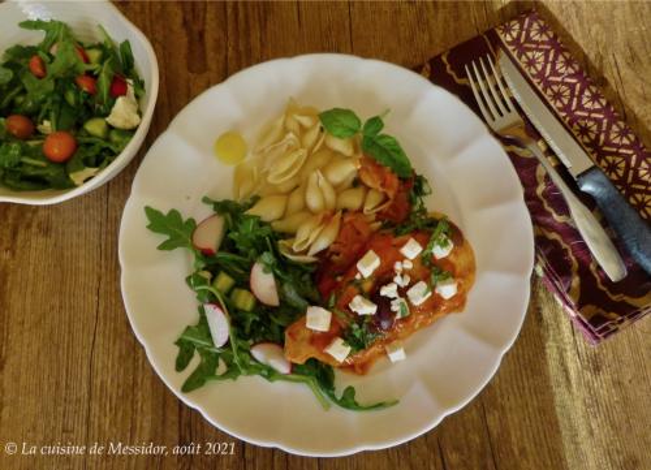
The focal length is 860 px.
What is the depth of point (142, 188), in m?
0.57
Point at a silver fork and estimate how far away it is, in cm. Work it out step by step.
Position in the image: (516, 132)
Endpoints: (471, 61), (623, 277)
Apparent span = √((623 − 471)² + (277 − 61)²) = 264 px
Physical span ≈ 18.4 cm
Depth = focal length × physical span / apparent span = 860 × 18.4 / 264 = 59.9 cm
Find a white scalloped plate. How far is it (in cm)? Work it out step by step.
Position in the image: (456, 195)
Endpoints: (136, 180), (522, 320)
Apparent span = √((522 − 136)² + (320 − 180)²) = 411 px
Physical span ≈ 27.3 cm
Depth = focal length × physical span / apparent span = 860 × 27.3 / 411 = 57.1 cm
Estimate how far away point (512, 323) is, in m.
0.55
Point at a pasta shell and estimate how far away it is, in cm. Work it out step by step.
Position in the image: (326, 236)
Endpoints: (310, 255), (340, 212)
Apparent span = √((340 − 310)² + (255 − 212)²) = 52 px
Physical span ≈ 3.5 cm
Depth = focal length × physical span / apparent span = 860 × 3.5 / 52 = 57.9 cm
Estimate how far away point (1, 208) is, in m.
0.60
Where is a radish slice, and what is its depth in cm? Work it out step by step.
Position in the image: (218, 324)
Endpoints: (211, 304), (224, 344)
Apparent span = √((224 − 211)² + (344 − 304)²) = 42 px
Physical span ≈ 2.7 cm
Depth = focal length × physical span / apparent span = 860 × 2.7 / 42 = 55.3 cm
